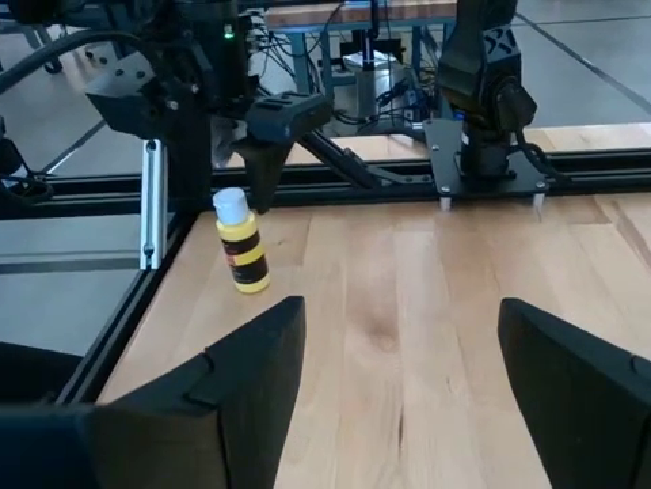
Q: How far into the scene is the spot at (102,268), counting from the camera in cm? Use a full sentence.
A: The estimated depth of the spot at (102,268) from the camera is 188.4 centimeters.
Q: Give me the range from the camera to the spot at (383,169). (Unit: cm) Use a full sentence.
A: The spot at (383,169) has a depth from the camera of 55.5 centimeters.
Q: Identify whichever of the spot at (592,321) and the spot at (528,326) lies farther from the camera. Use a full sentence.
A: Of the spot at (592,321) and the spot at (528,326), the more remote from the camera is the spot at (592,321).
